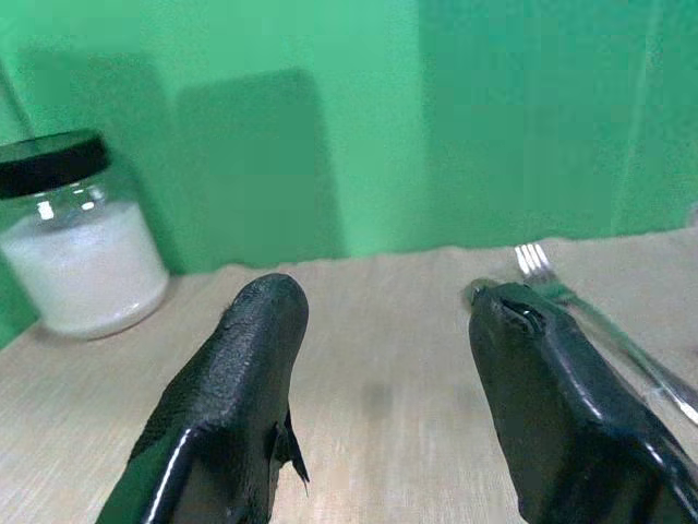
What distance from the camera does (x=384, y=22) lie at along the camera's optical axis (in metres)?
0.340

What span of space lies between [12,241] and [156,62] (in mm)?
181

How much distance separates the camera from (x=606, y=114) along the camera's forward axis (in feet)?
1.183

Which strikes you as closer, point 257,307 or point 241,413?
point 241,413

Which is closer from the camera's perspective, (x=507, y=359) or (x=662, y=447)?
(x=662, y=447)

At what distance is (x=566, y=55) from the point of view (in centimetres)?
34.2

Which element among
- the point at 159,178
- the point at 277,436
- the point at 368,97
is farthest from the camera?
the point at 159,178

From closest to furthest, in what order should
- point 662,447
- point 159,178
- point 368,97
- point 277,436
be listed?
point 662,447 → point 277,436 → point 368,97 → point 159,178

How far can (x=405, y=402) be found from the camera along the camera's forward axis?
0.911 ft

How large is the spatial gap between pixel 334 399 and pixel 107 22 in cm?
34.2

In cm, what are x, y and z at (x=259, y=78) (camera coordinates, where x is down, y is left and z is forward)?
(-15.1, 7.7, 36.6)

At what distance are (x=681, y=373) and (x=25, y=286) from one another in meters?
0.479

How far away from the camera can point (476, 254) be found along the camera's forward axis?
42.1 cm

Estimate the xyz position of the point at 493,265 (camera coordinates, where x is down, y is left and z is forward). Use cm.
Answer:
(0.4, -12.8, 40.3)

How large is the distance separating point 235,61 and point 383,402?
0.948 ft

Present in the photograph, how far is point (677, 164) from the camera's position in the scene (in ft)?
1.237

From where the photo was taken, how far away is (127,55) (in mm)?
365

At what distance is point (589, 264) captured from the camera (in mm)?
385

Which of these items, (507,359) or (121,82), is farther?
(121,82)

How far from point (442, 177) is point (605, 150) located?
0.454 ft

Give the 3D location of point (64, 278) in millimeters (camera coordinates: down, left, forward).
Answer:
(14, 230, 354)

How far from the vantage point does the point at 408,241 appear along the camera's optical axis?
43.2cm

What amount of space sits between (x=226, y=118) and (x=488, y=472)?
0.333 m
